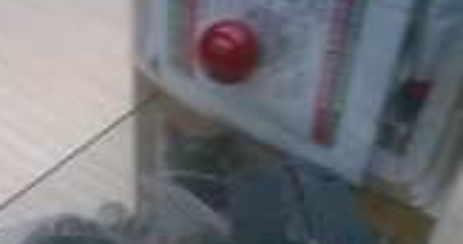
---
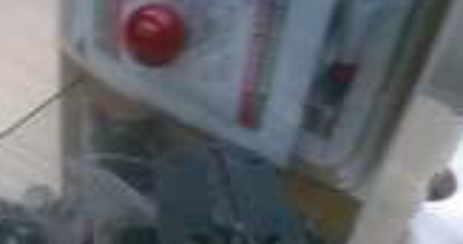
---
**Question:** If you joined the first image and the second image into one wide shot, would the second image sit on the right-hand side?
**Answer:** Yes

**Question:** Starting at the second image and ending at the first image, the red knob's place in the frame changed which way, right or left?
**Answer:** Right

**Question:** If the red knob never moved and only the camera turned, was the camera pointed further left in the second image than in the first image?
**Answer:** No

